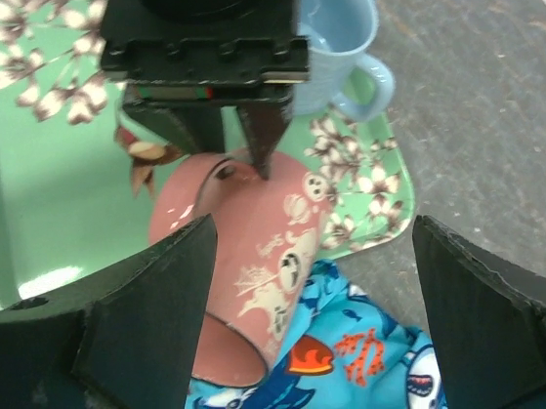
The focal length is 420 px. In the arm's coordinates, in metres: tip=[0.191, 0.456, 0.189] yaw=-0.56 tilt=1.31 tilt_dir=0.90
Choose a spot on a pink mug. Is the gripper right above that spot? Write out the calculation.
Pink mug: at (270, 214)
Going straight down, the gripper lands at: (265, 259)
Error right in the image: about 0.005 m
Error up in the image: about 0.027 m
Image right, in the arm's axes = (cos(yaw), sin(yaw)) = (cos(-0.56), sin(-0.56)) = (0.847, -0.531)
Image up, in the arm's axes = (-sin(yaw), cos(yaw)) = (0.531, 0.847)
Move = error right * image right + error up * image up = 0.005 * (0.847, -0.531) + 0.027 * (0.531, 0.847) = (0.019, 0.020) m
Goal = tip + move = (0.191, 0.456) + (0.019, 0.020) = (0.210, 0.476) m
Length of the move = sqrt(0.019^2 + 0.020^2) = 0.028 m
Lined up (within 0.02 m)? 0.028 >= 0.02, so no
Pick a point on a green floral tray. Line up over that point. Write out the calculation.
Green floral tray: at (63, 216)
Going straight down, the gripper lands at: (265, 259)
Error right in the image: about -0.110 m
Error up in the image: about 0.040 m
Image right, in the arm's axes = (cos(yaw), sin(yaw)) = (cos(-0.56), sin(-0.56)) = (0.847, -0.531)
Image up, in the arm's axes = (-sin(yaw), cos(yaw)) = (0.531, 0.847)
Move = error right * image right + error up * image up = -0.110 * (0.847, -0.531) + 0.040 * (0.531, 0.847) = (-0.072, 0.092) m
Goal = tip + move = (0.191, 0.456) + (-0.072, 0.092) = (0.119, 0.548) m
Length of the move = sqrt((-0.072)^2 + 0.092^2) = 0.117 m
Lined up before the move (within 0.02 m)? 0.117 >= 0.02, so no
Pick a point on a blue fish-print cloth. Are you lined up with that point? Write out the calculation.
Blue fish-print cloth: at (358, 364)
Going straight down, the gripper lands at: (265, 259)
Error right in the image: about 0.094 m
Error up in the image: about -0.050 m
Image right, in the arm's axes = (cos(yaw), sin(yaw)) = (cos(-0.56), sin(-0.56)) = (0.847, -0.531)
Image up, in the arm's axes = (-sin(yaw), cos(yaw)) = (0.531, 0.847)
Move = error right * image right + error up * image up = 0.094 * (0.847, -0.531) + (-0.050) * (0.531, 0.847) = (0.053, -0.092) m
Goal = tip + move = (0.191, 0.456) + (0.053, -0.092) = (0.244, 0.364) m
Length of the move = sqrt(0.053^2 + (-0.092)^2) = 0.106 m
Lined up (within 0.02 m)? 0.106 >= 0.02, so no
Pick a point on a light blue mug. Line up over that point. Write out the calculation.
Light blue mug: at (339, 11)
Going straight down, the gripper lands at: (265, 259)
Error right in the image: about 0.061 m
Error up in the image: about 0.213 m
Image right, in the arm's axes = (cos(yaw), sin(yaw)) = (cos(-0.56), sin(-0.56)) = (0.847, -0.531)
Image up, in the arm's axes = (-sin(yaw), cos(yaw)) = (0.531, 0.847)
Move = error right * image right + error up * image up = 0.061 * (0.847, -0.531) + 0.213 * (0.531, 0.847) = (0.165, 0.148) m
Goal = tip + move = (0.191, 0.456) + (0.165, 0.148) = (0.356, 0.604) m
Length of the move = sqrt(0.165^2 + 0.148^2) = 0.222 m
Lined up before the move (within 0.02 m)? 0.222 >= 0.02, so no
